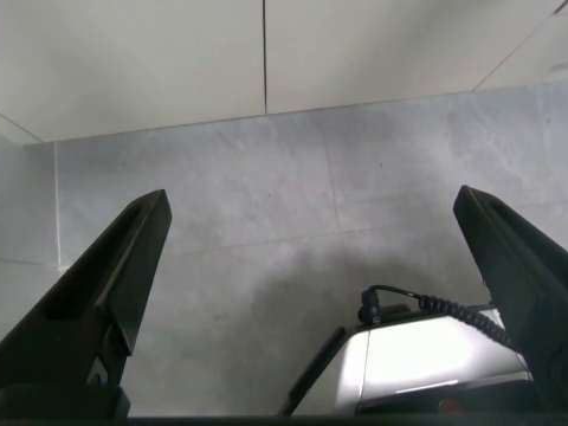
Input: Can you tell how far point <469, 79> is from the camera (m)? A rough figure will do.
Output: About 0.70 m
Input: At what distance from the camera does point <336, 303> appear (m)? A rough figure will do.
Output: About 0.74 m
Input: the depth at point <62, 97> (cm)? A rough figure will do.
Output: About 55 cm
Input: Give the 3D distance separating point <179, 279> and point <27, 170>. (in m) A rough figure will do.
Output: About 0.33 m
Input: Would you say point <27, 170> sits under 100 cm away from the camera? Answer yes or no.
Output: Yes
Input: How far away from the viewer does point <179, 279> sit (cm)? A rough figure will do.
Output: About 74 cm
